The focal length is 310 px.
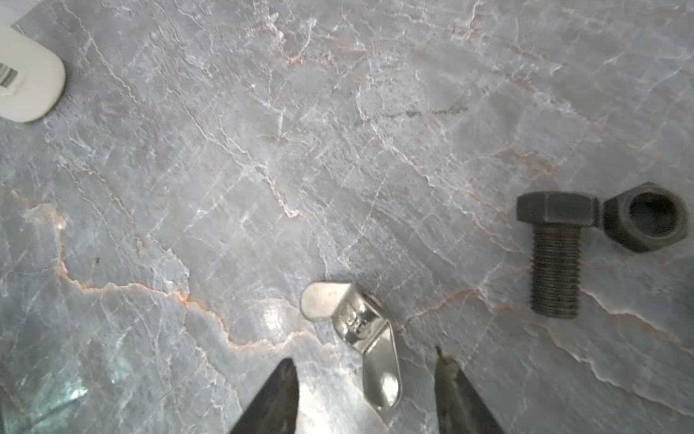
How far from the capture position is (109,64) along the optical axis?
0.207 metres

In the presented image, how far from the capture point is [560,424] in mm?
111

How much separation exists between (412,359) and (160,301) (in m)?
0.125

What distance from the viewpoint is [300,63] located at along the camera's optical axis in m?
0.167

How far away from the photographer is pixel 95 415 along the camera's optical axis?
6.44 inches

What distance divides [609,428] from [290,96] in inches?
7.24

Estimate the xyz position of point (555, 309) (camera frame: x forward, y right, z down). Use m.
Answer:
(0.105, 0.071, 0.029)

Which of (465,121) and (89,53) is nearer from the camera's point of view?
(465,121)

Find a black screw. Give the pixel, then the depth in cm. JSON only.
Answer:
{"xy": [554, 248], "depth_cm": 10.5}

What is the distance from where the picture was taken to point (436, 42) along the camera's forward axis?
0.148 m

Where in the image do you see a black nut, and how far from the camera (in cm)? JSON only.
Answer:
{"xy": [645, 221], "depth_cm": 10.6}

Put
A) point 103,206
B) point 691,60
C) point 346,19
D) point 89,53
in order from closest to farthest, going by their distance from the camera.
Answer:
point 691,60, point 346,19, point 103,206, point 89,53

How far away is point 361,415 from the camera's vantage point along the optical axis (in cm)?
13.0

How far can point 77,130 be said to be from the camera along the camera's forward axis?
0.669 feet

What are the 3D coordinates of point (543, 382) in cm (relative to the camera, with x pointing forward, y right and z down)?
(11.4, 7.2, 5.6)

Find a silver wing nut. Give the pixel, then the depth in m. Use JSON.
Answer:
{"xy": [354, 340], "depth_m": 0.127}

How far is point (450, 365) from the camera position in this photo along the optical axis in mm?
85

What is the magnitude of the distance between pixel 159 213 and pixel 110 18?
0.469ft

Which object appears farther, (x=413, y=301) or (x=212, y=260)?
(x=212, y=260)

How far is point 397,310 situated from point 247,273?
7.2 cm
